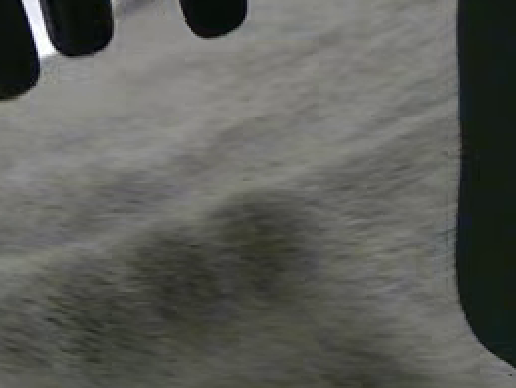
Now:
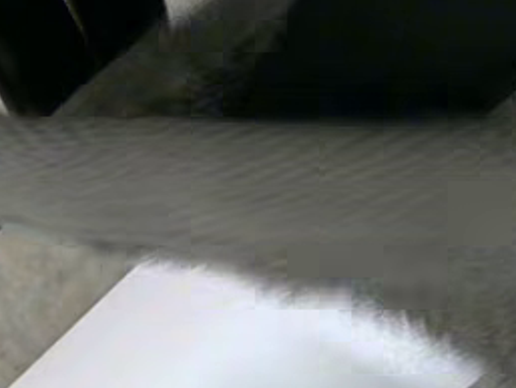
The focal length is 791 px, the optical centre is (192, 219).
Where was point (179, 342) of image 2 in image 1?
out of view
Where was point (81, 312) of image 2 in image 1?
out of view
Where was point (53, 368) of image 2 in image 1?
out of view
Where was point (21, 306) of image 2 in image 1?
out of view
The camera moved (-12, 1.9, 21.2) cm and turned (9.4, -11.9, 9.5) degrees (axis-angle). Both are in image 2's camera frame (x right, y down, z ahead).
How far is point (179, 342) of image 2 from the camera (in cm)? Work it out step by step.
Match in image 1: out of view, so can't triangulate
Estimated depth ≈ 39.6 cm
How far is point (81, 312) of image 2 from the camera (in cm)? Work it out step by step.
Match in image 1: out of view, so can't triangulate
Estimated depth ≈ 53.3 cm
